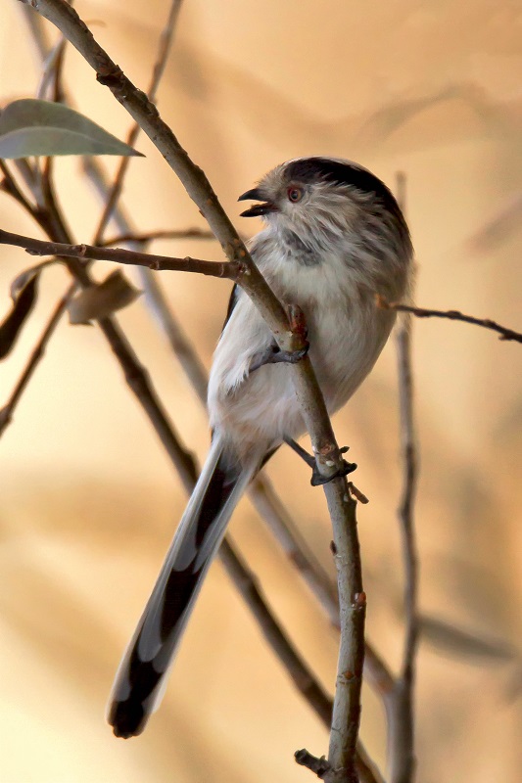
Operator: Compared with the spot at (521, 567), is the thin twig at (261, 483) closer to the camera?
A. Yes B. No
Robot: A
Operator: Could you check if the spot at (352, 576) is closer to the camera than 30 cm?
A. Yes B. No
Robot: A
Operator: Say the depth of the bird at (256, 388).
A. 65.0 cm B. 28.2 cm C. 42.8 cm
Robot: B
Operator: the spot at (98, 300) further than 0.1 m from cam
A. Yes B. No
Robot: A
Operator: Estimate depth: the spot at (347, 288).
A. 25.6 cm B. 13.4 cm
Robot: A
